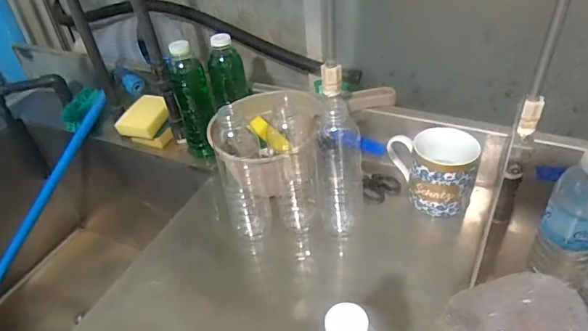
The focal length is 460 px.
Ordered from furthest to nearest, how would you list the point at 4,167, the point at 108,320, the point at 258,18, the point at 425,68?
the point at 4,167 > the point at 258,18 > the point at 425,68 > the point at 108,320

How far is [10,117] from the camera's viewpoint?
0.96 m

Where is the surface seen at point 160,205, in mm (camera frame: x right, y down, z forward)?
(-309, 92, 1063)

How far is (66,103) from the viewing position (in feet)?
3.06

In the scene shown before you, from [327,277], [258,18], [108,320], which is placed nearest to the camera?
[108,320]

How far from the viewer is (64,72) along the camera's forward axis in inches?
41.24

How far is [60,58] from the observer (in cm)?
102.7

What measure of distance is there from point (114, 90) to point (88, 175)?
0.841ft

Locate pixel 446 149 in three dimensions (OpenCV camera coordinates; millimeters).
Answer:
(225, -23, 679)

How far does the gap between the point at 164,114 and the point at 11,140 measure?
39.8cm

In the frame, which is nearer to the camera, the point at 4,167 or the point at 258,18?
the point at 258,18

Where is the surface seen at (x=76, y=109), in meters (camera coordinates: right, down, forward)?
(-0.438, -0.113, 0.923)

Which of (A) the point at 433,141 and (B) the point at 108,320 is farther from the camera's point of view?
(A) the point at 433,141

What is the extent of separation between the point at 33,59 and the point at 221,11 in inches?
18.80

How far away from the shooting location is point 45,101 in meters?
0.97

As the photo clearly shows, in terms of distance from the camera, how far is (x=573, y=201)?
46.7cm

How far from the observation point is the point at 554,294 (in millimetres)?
288

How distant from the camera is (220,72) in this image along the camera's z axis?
0.74m

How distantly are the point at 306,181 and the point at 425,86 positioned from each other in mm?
269

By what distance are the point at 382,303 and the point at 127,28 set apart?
2.370ft

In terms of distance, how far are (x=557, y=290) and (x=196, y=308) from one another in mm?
455

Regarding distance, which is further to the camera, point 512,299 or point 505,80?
point 505,80

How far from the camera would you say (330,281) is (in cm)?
65.2
